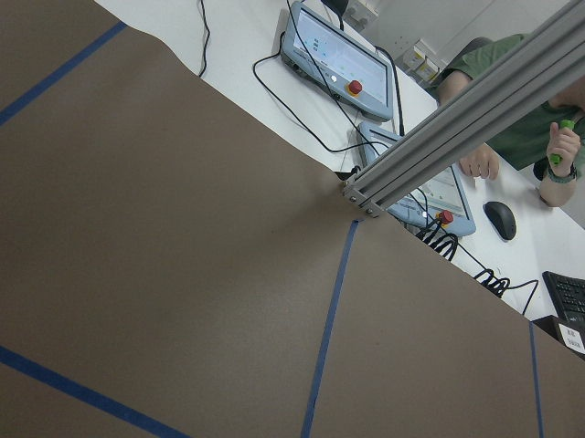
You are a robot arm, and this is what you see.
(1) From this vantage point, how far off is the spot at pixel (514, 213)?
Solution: 117.4 centimetres
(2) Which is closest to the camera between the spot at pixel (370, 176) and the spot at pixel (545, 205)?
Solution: the spot at pixel (370, 176)
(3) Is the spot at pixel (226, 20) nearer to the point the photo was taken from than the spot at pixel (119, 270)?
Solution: no
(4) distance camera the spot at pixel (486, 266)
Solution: 96.0 centimetres
